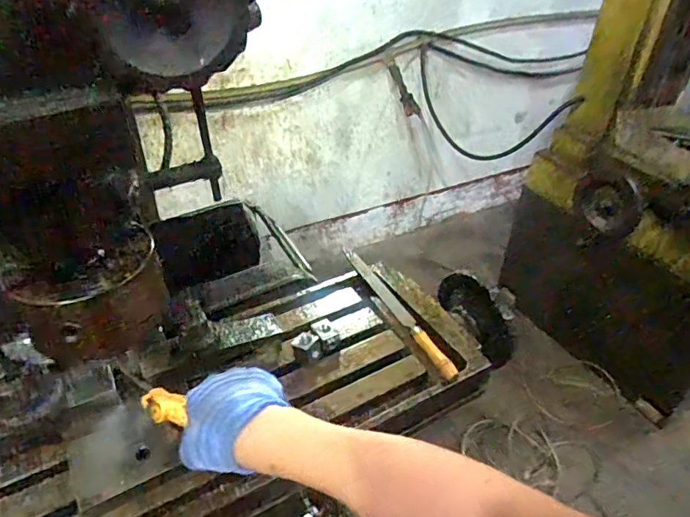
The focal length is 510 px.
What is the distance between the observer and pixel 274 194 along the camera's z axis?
193.2 centimetres

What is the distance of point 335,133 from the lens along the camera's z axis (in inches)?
75.77

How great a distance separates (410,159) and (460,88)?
1.103 ft

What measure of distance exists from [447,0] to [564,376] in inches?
53.69

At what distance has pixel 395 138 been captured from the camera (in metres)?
2.023

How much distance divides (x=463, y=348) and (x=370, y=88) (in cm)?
144.4

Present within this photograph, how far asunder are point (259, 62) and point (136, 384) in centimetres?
134.2

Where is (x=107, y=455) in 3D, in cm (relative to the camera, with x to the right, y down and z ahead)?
(-23.2, 19.3, 50.0)

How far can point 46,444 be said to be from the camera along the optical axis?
522 mm

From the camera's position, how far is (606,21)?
1426mm

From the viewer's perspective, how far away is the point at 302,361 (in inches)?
23.77

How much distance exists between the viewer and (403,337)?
0.692 metres

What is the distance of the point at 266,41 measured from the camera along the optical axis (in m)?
1.624

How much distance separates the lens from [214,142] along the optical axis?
68.58 inches

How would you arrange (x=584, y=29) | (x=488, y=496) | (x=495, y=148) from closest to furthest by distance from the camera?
(x=488, y=496), (x=584, y=29), (x=495, y=148)

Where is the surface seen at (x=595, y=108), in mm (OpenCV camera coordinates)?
(744, -444, 1519)

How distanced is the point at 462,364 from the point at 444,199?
180.8 cm

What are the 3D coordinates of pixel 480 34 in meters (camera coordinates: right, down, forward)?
(0.533, -0.885, 2.018)

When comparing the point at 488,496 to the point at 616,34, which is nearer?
the point at 488,496

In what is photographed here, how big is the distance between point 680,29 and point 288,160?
1233 millimetres

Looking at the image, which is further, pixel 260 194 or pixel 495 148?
pixel 495 148

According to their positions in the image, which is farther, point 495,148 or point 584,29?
point 495,148

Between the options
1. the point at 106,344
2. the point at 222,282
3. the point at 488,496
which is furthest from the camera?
the point at 222,282
